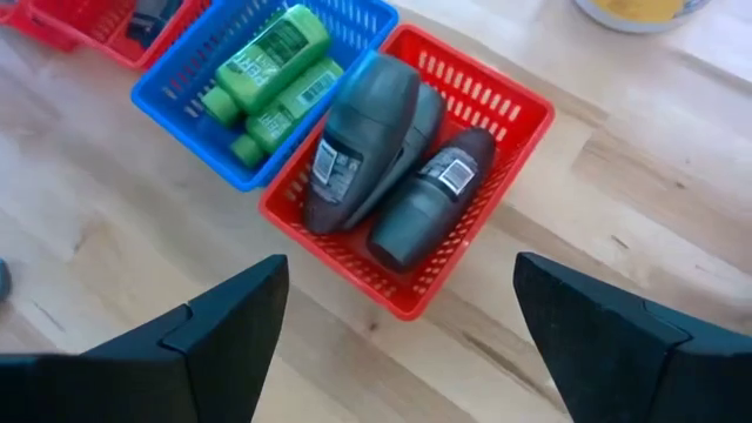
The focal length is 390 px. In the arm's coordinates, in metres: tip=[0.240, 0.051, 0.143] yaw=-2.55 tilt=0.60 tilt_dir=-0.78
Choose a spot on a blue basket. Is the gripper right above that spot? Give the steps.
Blue basket: at (351, 24)
Where the gripper would land: (419, 286)
Error right in the picture ~ -0.046 m
Error up in the picture ~ 0.188 m
Picture right, in the arm's axes = (cos(yaw), sin(yaw)) = (cos(-2.55), sin(-2.55)) = (-0.830, -0.558)
Picture up, in the arm's axes = (-sin(yaw), cos(yaw)) = (0.558, -0.830)
Move = error right * picture right + error up * picture up = -0.046 * (-0.830, -0.558) + 0.188 * (0.558, -0.830) = (0.143, -0.130) m
Goal = tip + move = (0.240, 0.051) + (0.143, -0.130) = (0.383, -0.079) m
Length of the move = sqrt(0.143**2 + (-0.130)**2) = 0.193 m
Lined up (within 0.02 m)? 0.193 >= 0.02, so no
